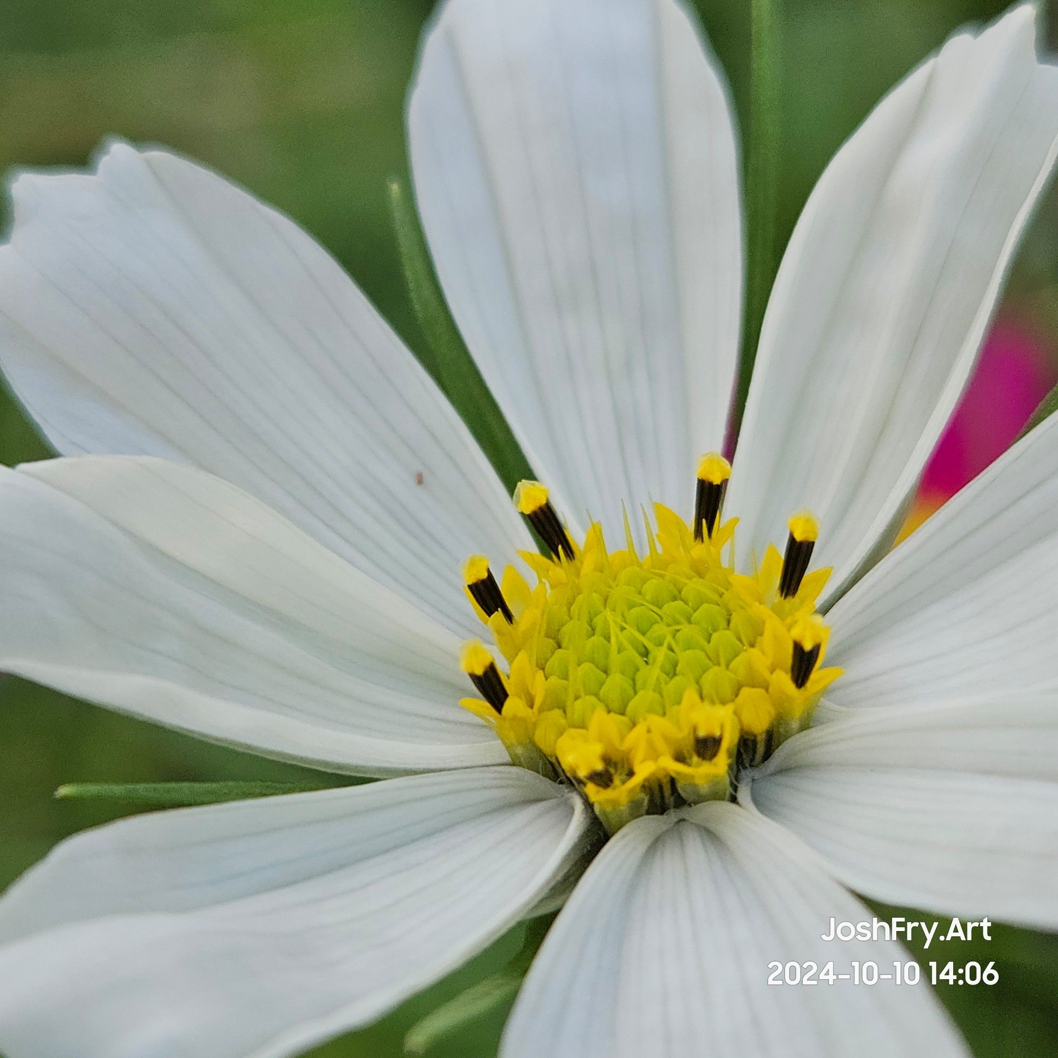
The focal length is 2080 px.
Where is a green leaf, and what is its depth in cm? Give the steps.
Pixel: (450, 347)
Endpoints: (389, 182), (512, 491)
Apparent size = √((512 - 389)² + (491 - 182)²) = 333 px
Actual size ≈ 1.2 cm
Depth = focal length × actual size / apparent size = 2080 × 1.2 / 333 = 7.5 cm
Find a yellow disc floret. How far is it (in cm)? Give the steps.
Pixel: (650, 662)
Endpoints: (466, 700), (825, 627)
Apparent size = √((825 - 466)² + (700 - 627)²) = 366 px
Actual size ≈ 1.2 cm
Depth = focal length × actual size / apparent size = 2080 × 1.2 / 366 = 6.8 cm
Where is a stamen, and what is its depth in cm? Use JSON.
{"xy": [710, 493], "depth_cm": 7.1}
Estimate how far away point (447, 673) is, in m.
0.070
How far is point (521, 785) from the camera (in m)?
0.066
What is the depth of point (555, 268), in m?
0.075
